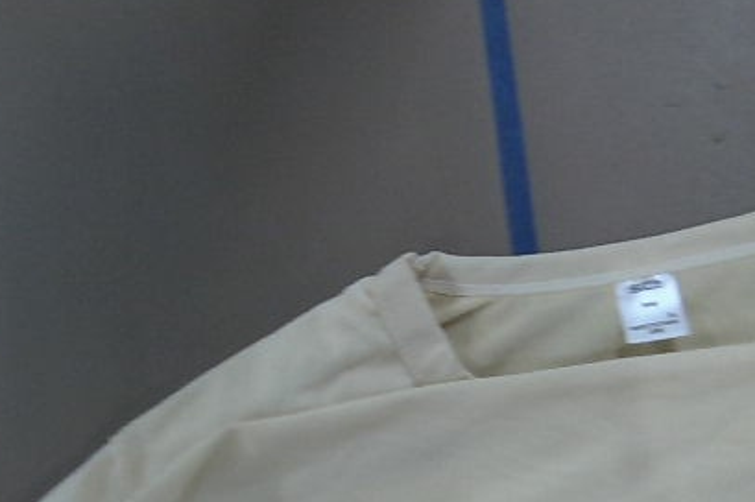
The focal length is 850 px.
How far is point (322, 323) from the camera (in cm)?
33.3
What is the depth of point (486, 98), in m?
0.338
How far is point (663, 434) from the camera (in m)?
0.296
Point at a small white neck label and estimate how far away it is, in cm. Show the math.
Pixel: (654, 316)
Endpoints: (645, 278), (658, 339)
Apparent size = √((658 - 645)² + (339 - 278)²) = 62 px
Actual size ≈ 2.3 cm
Depth = focal length · actual size / apparent size = 850 · 2.3 / 62 = 31.5 cm
